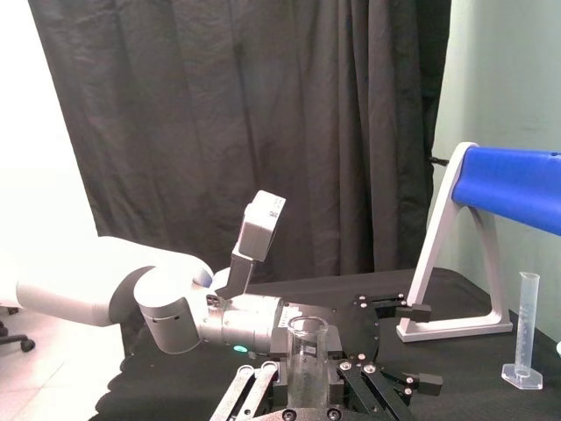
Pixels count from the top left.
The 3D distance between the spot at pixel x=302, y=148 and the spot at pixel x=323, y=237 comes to 30.4 cm.
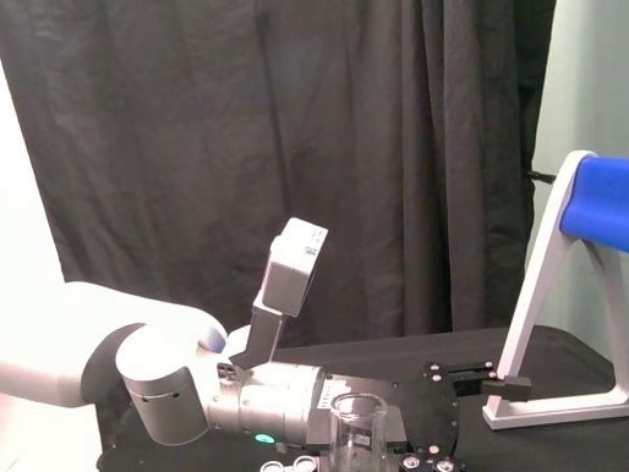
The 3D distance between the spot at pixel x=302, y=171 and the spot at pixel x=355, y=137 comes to 15.1 cm.
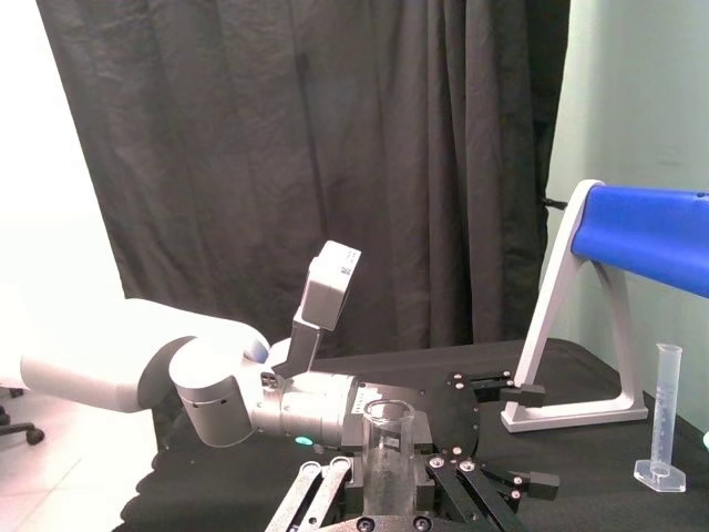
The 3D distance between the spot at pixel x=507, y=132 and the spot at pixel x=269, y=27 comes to 66.7 cm.
